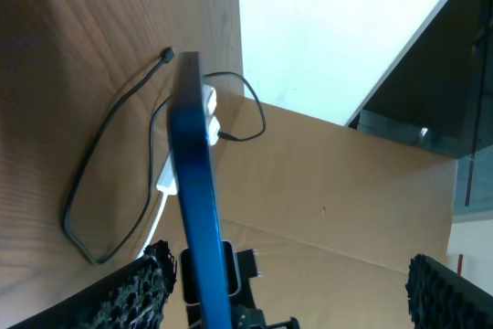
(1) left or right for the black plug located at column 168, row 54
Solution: Left.
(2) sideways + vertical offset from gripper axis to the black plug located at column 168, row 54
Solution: 6.3 in left and 1.3 in up.
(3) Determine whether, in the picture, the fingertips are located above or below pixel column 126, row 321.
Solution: Above.
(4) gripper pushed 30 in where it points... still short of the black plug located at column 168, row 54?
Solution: Nope.
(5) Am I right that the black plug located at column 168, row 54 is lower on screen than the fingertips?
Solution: Nope.
